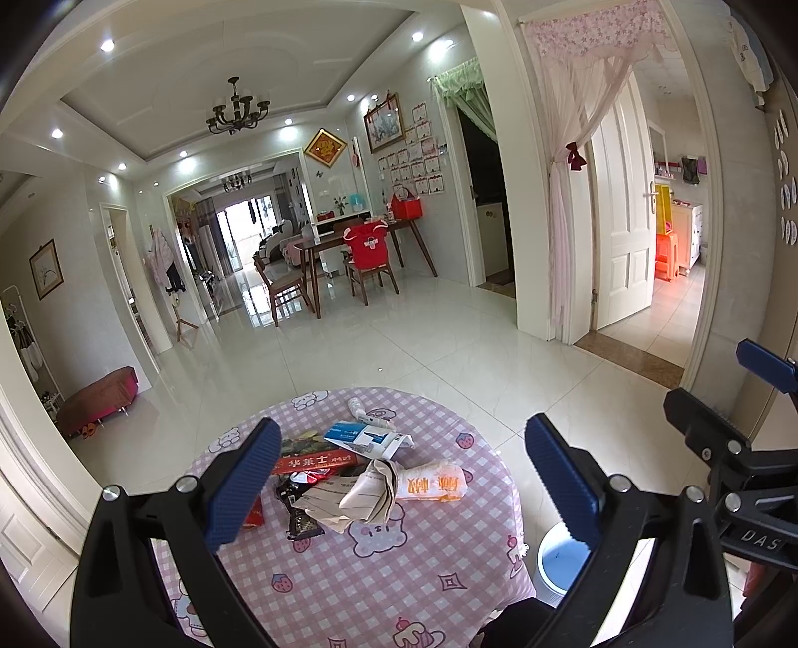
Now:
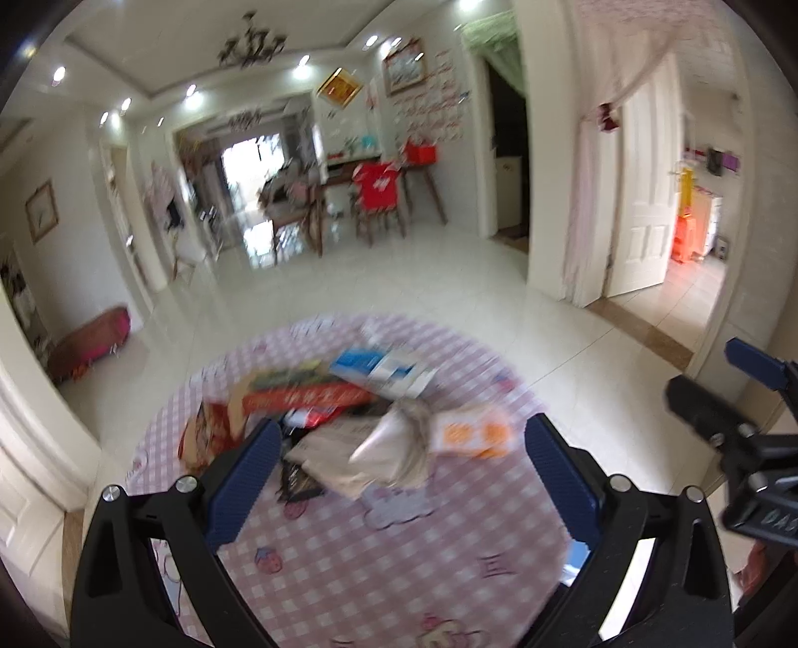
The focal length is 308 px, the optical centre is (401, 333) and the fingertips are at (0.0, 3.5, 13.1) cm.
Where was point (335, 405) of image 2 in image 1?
[329, 467]
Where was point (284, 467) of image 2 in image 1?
[291, 513]
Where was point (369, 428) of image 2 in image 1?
[353, 482]
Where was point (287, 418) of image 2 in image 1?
[292, 477]
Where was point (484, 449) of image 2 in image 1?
[441, 496]
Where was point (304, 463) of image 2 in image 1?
[306, 509]
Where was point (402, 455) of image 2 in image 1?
[375, 501]
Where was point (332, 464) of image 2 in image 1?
[327, 510]
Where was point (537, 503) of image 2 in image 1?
[486, 535]
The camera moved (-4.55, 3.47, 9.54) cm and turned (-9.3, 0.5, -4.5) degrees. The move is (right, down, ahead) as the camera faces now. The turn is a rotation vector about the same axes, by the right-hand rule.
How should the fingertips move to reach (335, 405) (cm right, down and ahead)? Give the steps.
Match in image 1: (329, 467)
Lens distortion: too large to triangulate
Depth ≈ 31.4 cm
Right of the camera ≈ -6.9 cm
Down from the camera ≈ 7.6 cm
Offset = (right, down, depth) - fingertips = (-6.9, 7.6, 31.4) - (0.0, 3.5, 13.1) = (-6.9, 4.1, 18.3) cm
Between the fingers? no
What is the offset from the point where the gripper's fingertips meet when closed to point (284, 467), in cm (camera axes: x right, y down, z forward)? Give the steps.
Match in image 1: (291, 513)
Lens distortion: too large to triangulate
Depth ≈ 27.4 cm
Right of the camera ≈ -11.8 cm
Down from the camera ≈ 13.6 cm
Offset = (right, down, depth) - fingertips = (-11.8, 13.6, 27.4) - (0.0, 3.5, 13.1) = (-11.8, 10.1, 14.3) cm
Between the fingers? no
